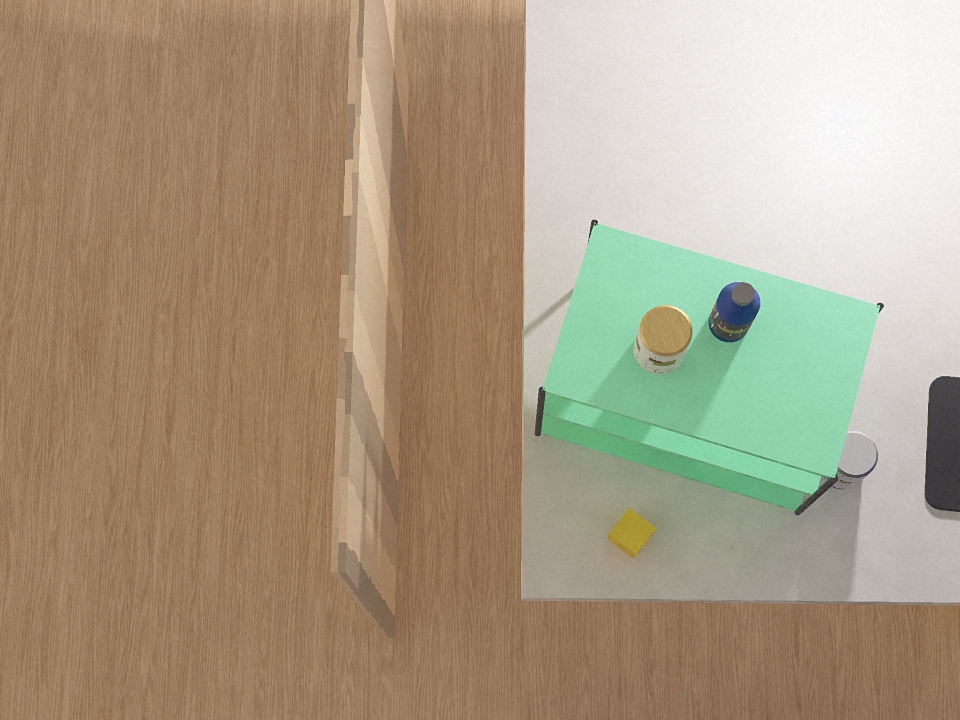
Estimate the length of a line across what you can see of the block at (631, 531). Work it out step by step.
Actual size ≈ 6.0 cm
Opposite edges: (619, 548), (642, 518)
Apparent size = √((642 − 619)² + (548 − 518)²) = 38 px
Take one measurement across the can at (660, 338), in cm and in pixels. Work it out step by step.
Actual size ≈ 7.0 cm
Opposite edges: (638, 331), (687, 347)
Apparent size = √((687 − 638)² + (347 − 331)²) = 52 px
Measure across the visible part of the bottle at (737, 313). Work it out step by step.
Actual size ≈ 5.6 cm
Opposite edges: (715, 302), (752, 320)
Apparent size = √((752 − 715)² + (320 − 302)²) = 41 px
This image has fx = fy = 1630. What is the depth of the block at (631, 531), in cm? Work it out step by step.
Distance = focal length × actual size ÷ apparent size = 1630 × 6.0 ÷ 38 = 257.4 cm
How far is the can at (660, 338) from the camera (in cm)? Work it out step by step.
Distance = focal length × actual size ÷ apparent size = 1630 × 7.0 ÷ 52 = 219.4 cm
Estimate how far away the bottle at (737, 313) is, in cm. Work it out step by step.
Distance = focal length × actual size ÷ apparent size = 1630 × 5.6 ÷ 41 = 222.6 cm
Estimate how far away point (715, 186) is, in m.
2.739
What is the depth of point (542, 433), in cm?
262.6
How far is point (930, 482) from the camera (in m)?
2.598
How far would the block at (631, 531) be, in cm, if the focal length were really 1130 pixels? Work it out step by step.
Distance = focal length × actual size ÷ apparent size = 1130 × 6.0 ÷ 38 = 178.4 cm
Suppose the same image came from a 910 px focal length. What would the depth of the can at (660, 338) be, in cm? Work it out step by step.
Distance = focal length × actual size ÷ apparent size = 910 × 7.0 ÷ 52 = 122.5 cm
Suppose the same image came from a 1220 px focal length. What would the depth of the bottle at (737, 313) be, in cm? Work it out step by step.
Distance = focal length × actual size ÷ apparent size = 1220 × 5.6 ÷ 41 = 166.6 cm
